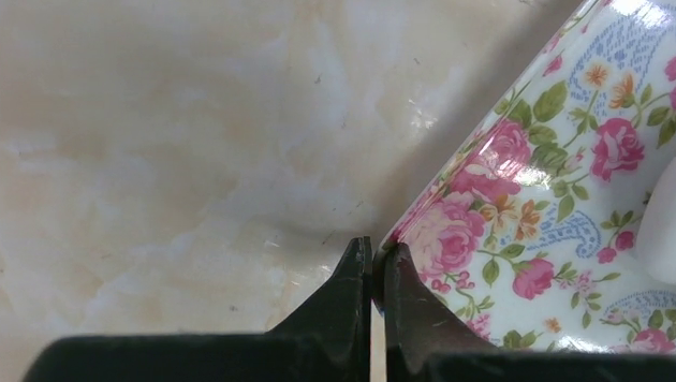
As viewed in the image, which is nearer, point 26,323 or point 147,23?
point 147,23

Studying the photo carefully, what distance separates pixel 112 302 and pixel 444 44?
0.137m

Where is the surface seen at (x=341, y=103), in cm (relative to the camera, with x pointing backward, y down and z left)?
(-13.8, -2.6, -0.1)

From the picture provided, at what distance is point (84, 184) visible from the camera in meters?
0.147

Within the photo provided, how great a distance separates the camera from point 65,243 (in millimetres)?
154

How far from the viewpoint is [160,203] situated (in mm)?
149

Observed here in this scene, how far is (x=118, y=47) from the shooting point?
133 millimetres

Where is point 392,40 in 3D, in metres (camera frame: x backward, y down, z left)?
(-0.131, -0.043, -0.016)

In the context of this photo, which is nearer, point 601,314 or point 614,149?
point 614,149

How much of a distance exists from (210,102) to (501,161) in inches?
3.46

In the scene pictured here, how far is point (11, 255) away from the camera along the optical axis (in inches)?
6.13

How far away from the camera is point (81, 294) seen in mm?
161

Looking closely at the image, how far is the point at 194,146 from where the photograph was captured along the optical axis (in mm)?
143

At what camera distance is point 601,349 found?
16.1cm

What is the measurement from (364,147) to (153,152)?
0.207ft

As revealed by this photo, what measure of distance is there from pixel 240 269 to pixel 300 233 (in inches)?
0.96

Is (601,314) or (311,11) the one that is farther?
(601,314)

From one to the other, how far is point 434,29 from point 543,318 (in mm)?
105

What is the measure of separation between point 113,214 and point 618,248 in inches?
6.45

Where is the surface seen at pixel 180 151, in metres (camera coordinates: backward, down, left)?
(-0.143, -0.012, 0.047)

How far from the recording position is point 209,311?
0.536 feet
